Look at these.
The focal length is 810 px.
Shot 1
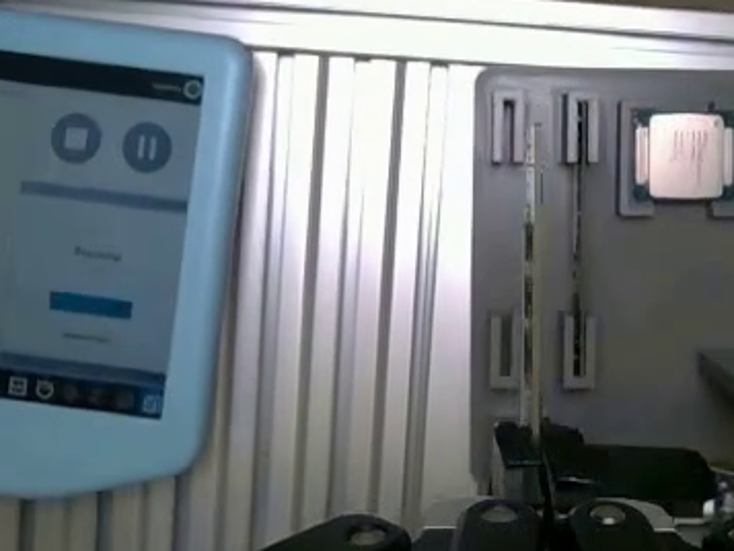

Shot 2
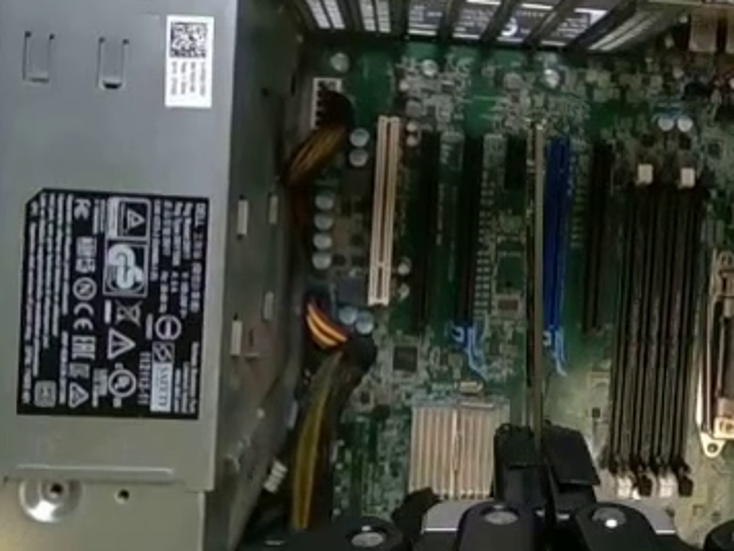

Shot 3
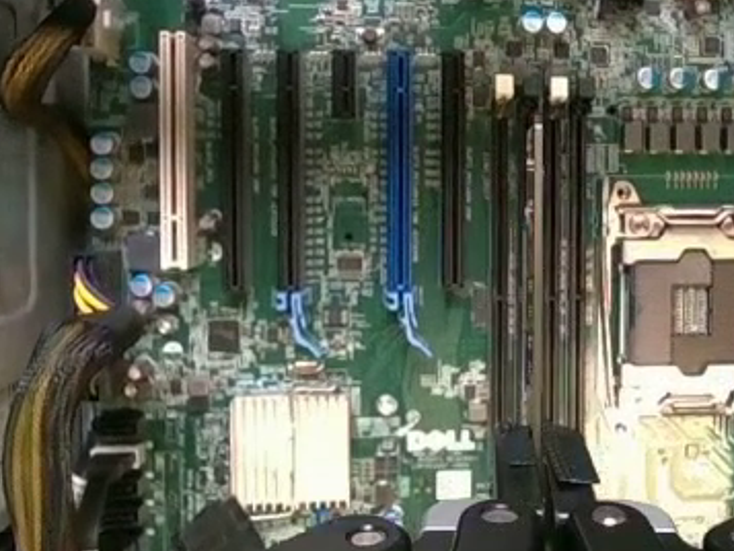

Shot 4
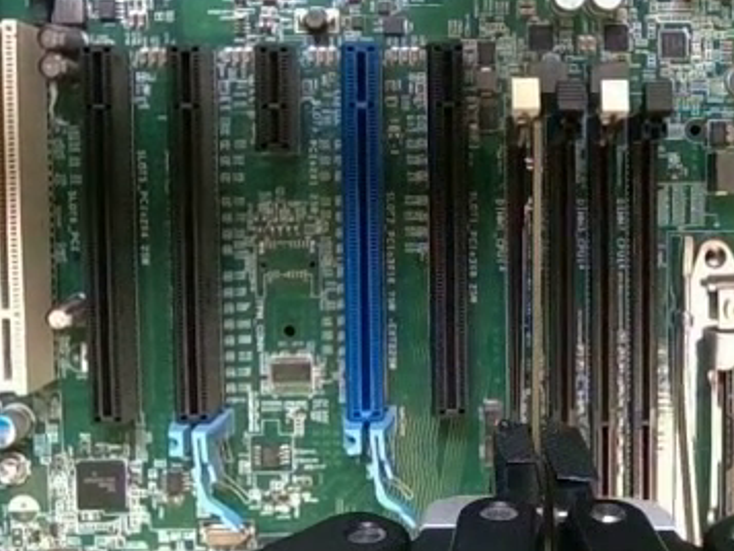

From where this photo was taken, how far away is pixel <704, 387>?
19.9 cm
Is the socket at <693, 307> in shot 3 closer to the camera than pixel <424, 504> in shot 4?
no
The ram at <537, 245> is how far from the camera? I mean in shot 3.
31.2 cm
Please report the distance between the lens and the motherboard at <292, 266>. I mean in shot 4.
20.7 cm
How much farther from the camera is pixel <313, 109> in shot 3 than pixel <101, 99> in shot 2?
7.6 cm
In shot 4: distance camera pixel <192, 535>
21.6 cm
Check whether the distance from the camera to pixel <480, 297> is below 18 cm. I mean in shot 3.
no
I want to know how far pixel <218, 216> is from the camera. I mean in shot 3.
31.3 cm
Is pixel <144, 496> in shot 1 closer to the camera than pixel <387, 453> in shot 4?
no
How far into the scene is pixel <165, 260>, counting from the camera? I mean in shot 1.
39.9 cm
